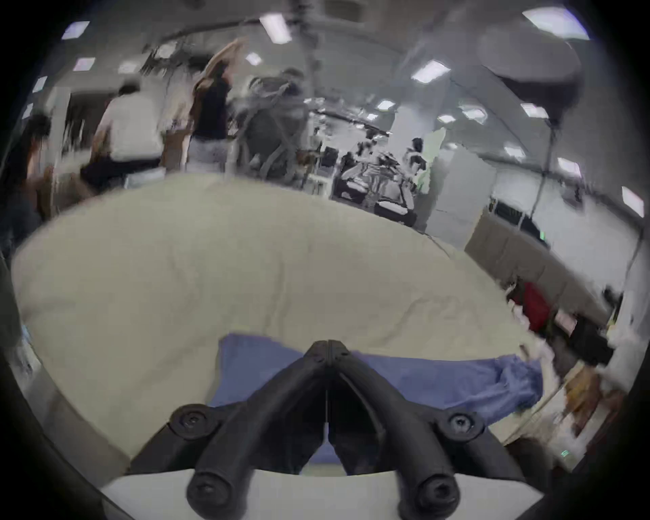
Say which is more distant from the camera: the spot at <278, 101> or the spot at <408, 181>. Answer in a sentence.
Answer:
The spot at <408, 181> lies farther out.
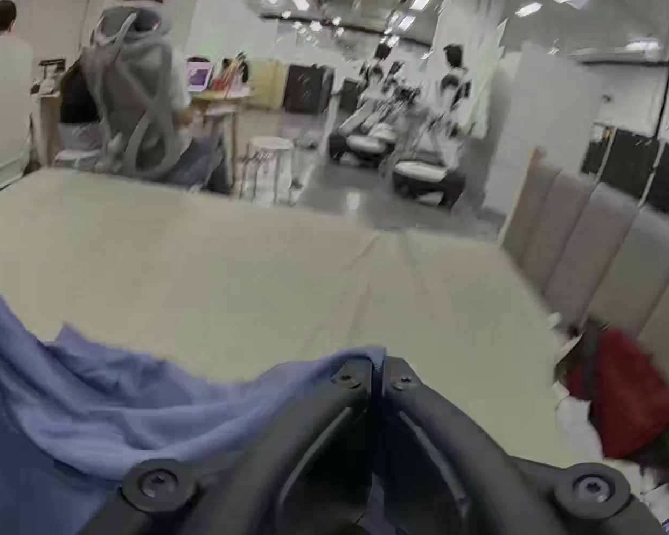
Say which is more distant from the camera: the spot at <226, 135> or the spot at <505, 300>. Answer in a sentence.
Answer:
The spot at <226, 135> lies farther out.
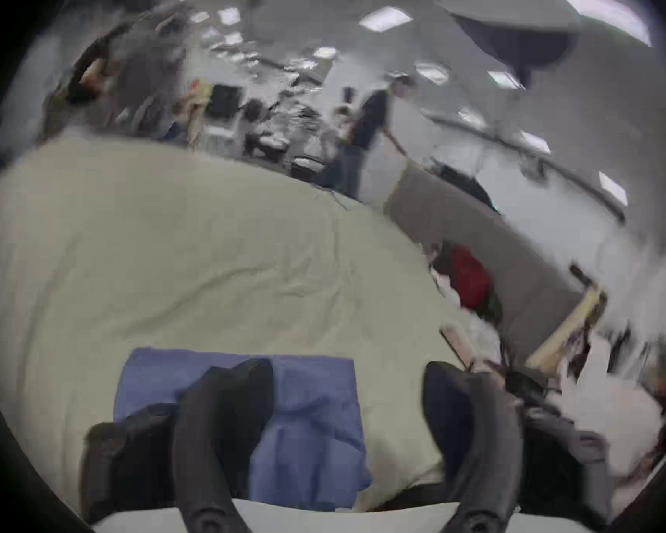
Say which is more distant from the camera: the spot at <390, 374> or the spot at <379, 447>. Answer in a sentence.
Answer:
The spot at <390, 374> lies farther out.
